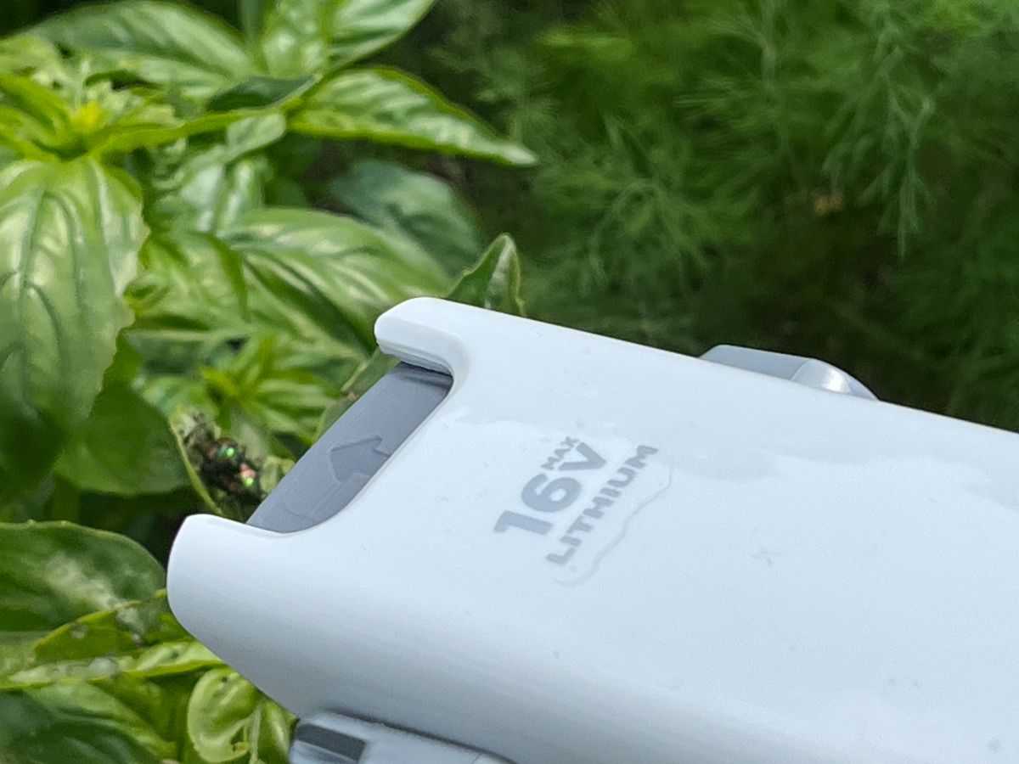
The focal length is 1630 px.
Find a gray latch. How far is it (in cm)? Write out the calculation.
Location: (789, 370)
Endpoints: (707, 351), (876, 396)
Apparent span = sqrt((876 - 707)^2 + (396 - 351)^2) = 175 px
Physical span ≈ 2.9 cm
Distance from the camera = focal length * physical span / apparent span = 1630 * 2.9 / 175 = 27.0 cm
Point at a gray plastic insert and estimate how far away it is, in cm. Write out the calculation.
Location: (351, 449)
Endpoints: (266, 529), (439, 372)
Apparent span = sqrt((439 - 266)^2 + (529 - 372)^2) = 234 px
Physical span ≈ 3.5 cm
Distance from the camera = focal length * physical span / apparent span = 1630 * 3.5 / 234 = 24.4 cm
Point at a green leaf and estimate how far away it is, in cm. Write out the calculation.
Location: (398, 116)
Endpoints: (306, 96), (533, 154)
Apparent span = sqrt((533 - 306)^2 + (154 - 96)^2) = 234 px
Physical span ≈ 5.6 cm
Distance from the camera = focal length * physical span / apparent span = 1630 * 5.6 / 234 = 39.0 cm
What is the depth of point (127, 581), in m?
0.305
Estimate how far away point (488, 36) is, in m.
0.523
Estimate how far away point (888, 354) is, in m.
0.462
